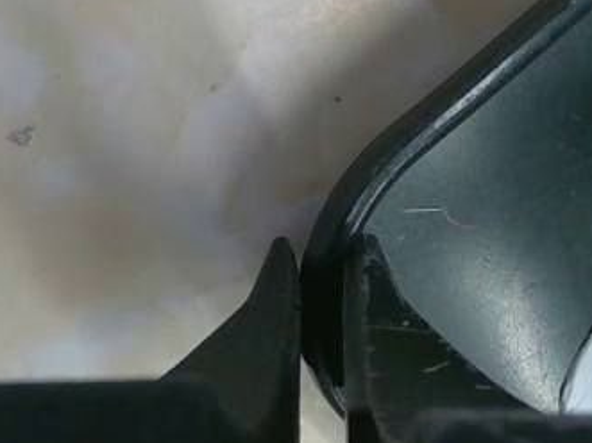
Operator: Find the distance between point (x=154, y=170) and the camera. Answer in centimetres. Answer in a sentence.
Robot: Along the camera's viewing axis, point (x=154, y=170) is 13.8 cm out.
Operator: Find the distance between point (x=77, y=15) and the camera. Answer in centimetres. Answer in a sentence.
Robot: Along the camera's viewing axis, point (x=77, y=15) is 12.2 cm out.
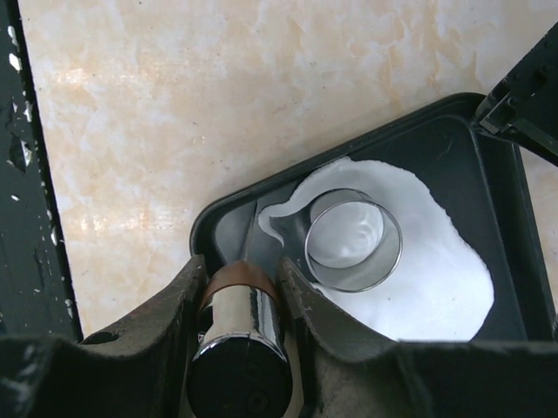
Operator: Find the distance between point (x=241, y=386) and the camera. Answer in centimetres. Answer in a sentence.
Robot: Along the camera's viewing axis, point (x=241, y=386) is 8.0 cm out.
Operator: Find the distance between point (x=155, y=204) and the camera. Answer in centimetres. Answer in a sentence.
Robot: Along the camera's viewing axis, point (x=155, y=204) is 28.0 cm out.
